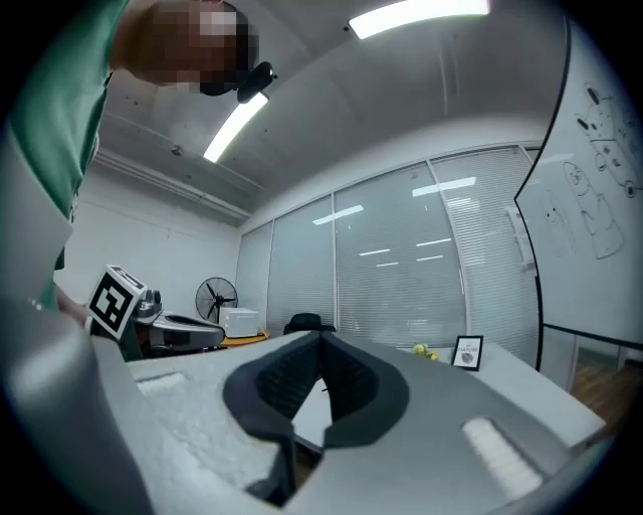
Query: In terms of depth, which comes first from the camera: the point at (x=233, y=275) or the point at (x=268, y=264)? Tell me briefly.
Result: Looks like the point at (x=268, y=264).
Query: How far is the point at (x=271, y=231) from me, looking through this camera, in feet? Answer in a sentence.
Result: It's about 7.8 feet away.
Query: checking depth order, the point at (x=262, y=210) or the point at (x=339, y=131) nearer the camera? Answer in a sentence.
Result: The point at (x=339, y=131) is nearer.
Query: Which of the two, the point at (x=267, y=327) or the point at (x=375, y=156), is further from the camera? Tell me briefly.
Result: the point at (x=267, y=327)
